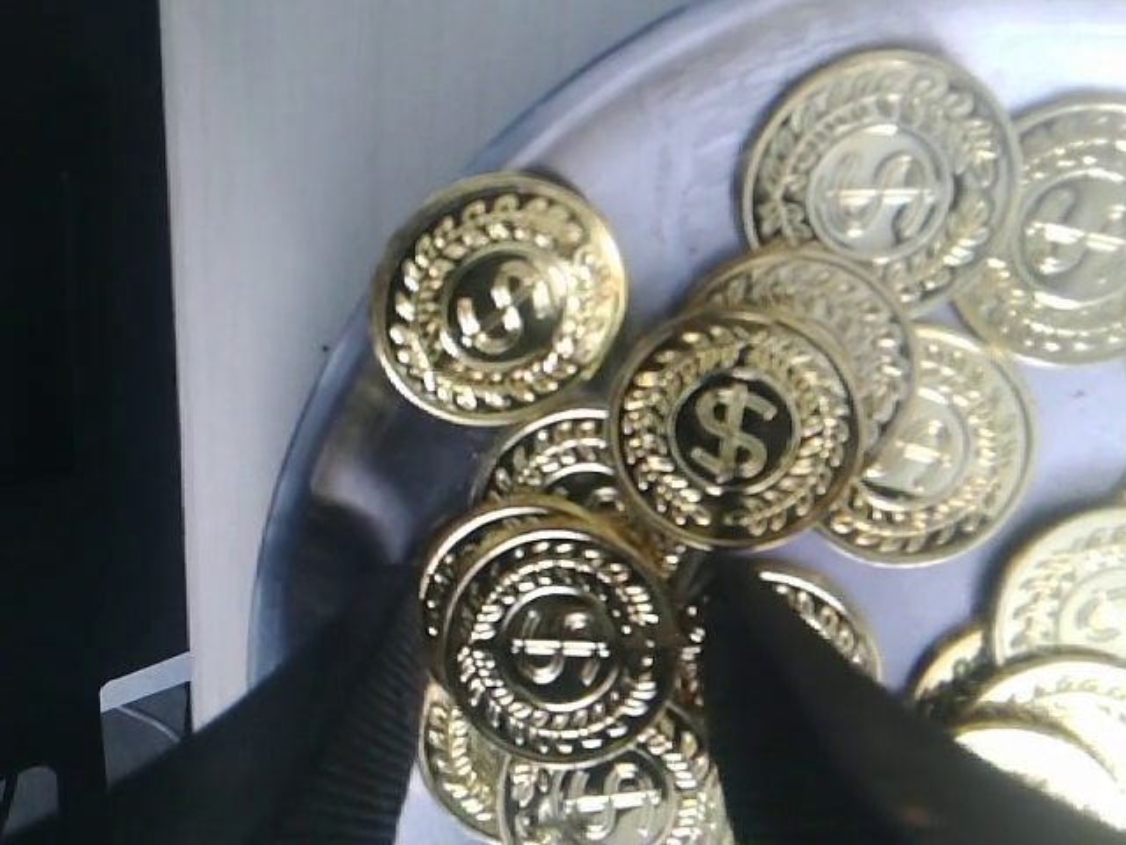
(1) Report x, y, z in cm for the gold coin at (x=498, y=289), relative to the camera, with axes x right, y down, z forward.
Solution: (-0.8, -1.3, 11.3)
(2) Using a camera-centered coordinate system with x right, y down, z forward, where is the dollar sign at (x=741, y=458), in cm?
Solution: (2.5, 1.0, 12.0)
